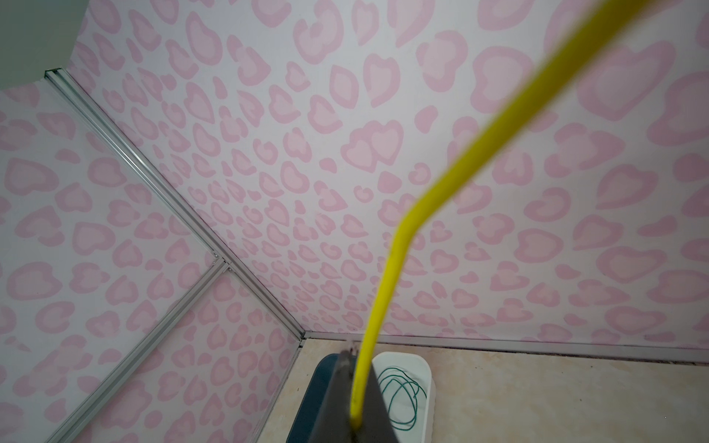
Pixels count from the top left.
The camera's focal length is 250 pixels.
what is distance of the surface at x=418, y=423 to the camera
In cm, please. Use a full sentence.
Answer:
The range from the camera to the surface at x=418, y=423 is 52.7 centimetres.
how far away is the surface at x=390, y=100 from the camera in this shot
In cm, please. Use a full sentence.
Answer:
From where the picture was taken, the surface at x=390, y=100 is about 37.6 centimetres away.
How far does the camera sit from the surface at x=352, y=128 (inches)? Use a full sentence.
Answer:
The range from the camera to the surface at x=352, y=128 is 16.7 inches.
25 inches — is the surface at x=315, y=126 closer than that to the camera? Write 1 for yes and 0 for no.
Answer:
1
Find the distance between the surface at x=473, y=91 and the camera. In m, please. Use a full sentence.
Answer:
Seen from the camera, the surface at x=473, y=91 lies at a depth of 0.330 metres.
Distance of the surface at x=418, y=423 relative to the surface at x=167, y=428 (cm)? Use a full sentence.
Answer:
The 3D distance between the surface at x=167, y=428 and the surface at x=418, y=423 comes to 61.9 centimetres.
